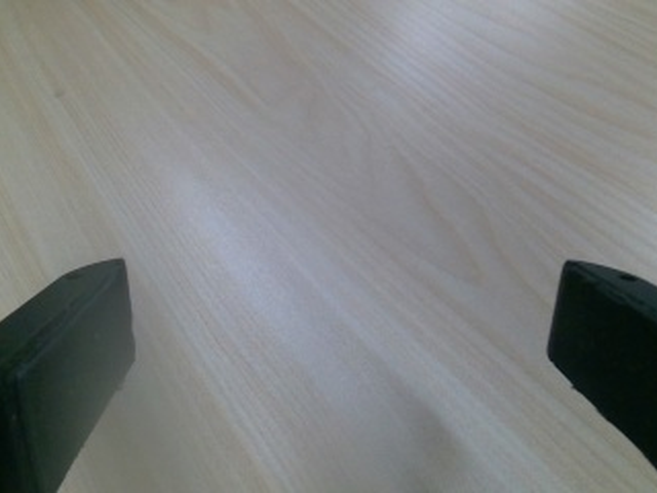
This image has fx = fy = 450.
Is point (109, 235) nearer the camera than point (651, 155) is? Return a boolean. true
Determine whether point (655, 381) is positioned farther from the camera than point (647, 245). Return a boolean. false
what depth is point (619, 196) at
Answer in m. 0.196 m
